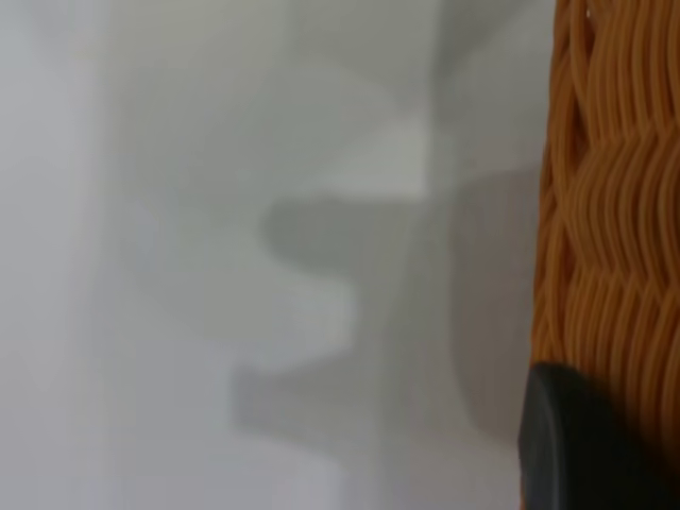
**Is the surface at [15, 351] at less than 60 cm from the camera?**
Yes

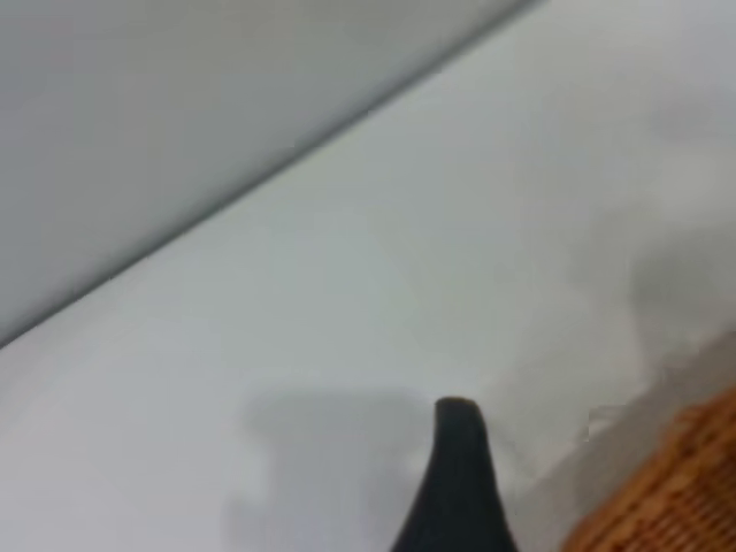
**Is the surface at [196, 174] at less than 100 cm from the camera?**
Yes

